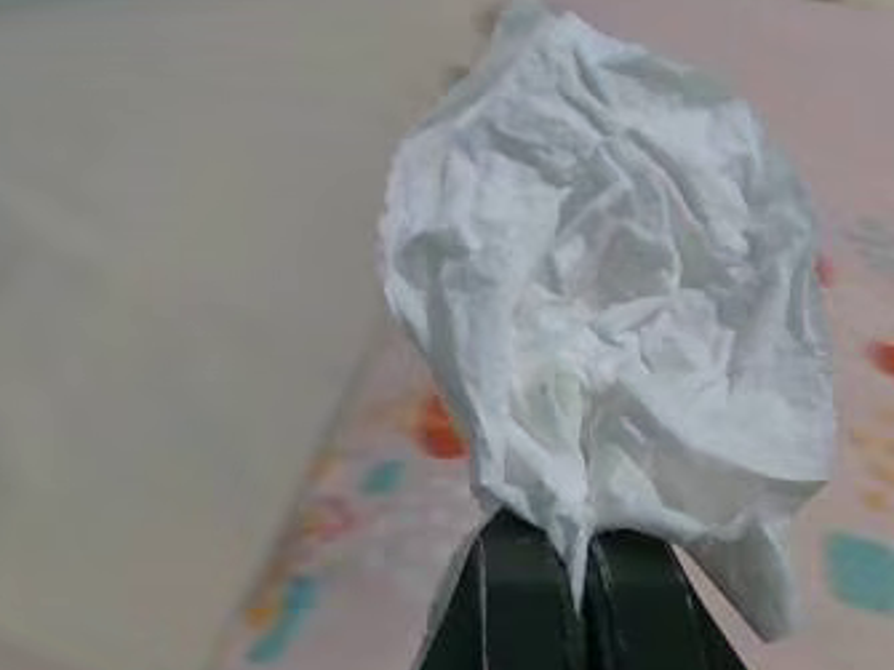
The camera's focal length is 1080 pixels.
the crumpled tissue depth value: 120 millimetres
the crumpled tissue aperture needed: 53 millimetres
